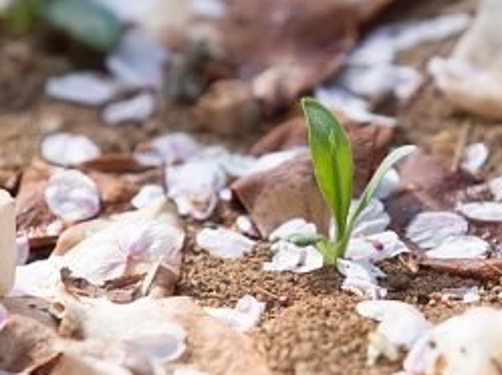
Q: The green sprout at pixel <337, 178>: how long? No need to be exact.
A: 4cm
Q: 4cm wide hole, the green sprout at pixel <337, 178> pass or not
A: yes
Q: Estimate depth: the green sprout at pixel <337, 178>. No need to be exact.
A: 38cm
